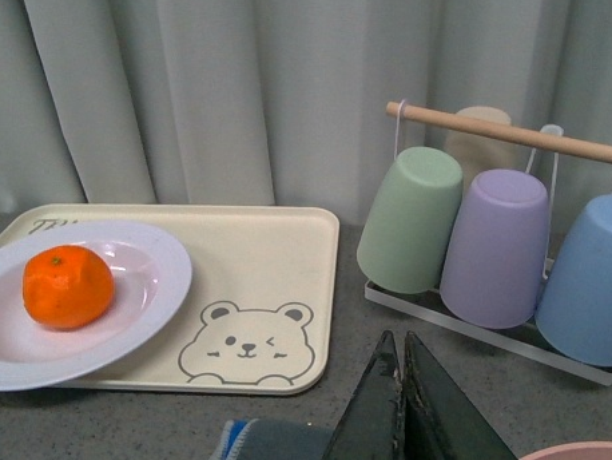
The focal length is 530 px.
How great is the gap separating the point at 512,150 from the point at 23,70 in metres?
0.503

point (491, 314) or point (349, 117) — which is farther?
point (349, 117)

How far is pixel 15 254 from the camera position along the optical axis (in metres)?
0.559

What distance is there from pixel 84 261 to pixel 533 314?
390 millimetres

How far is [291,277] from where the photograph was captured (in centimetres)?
56.1

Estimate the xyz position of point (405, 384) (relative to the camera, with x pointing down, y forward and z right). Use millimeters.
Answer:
(24, 83, 16)

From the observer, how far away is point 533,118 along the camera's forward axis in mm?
566

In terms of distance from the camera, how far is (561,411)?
15.97 inches

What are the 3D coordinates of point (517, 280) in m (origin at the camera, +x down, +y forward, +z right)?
(0.037, 0.385, 0.157)

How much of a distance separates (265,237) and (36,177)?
11.49 inches

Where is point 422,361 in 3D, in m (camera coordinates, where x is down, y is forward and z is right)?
(0.022, 0.088, 0.020)

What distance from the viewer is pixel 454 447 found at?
6.9cm

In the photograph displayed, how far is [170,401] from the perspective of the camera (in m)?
0.436

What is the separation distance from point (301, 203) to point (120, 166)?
217 mm

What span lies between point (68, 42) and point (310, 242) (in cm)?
32.0

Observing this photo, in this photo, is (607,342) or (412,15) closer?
(607,342)

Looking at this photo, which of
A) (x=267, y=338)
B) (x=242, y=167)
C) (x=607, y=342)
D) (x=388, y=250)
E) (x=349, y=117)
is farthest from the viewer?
(x=242, y=167)

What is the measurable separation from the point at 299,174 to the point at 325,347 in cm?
24.2

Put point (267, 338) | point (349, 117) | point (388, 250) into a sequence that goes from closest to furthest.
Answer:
point (388, 250) < point (267, 338) < point (349, 117)

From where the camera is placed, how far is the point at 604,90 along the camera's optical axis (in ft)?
1.773

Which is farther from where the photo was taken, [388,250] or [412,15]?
[412,15]

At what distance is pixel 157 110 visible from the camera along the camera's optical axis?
23.89 inches

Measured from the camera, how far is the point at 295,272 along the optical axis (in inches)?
22.42
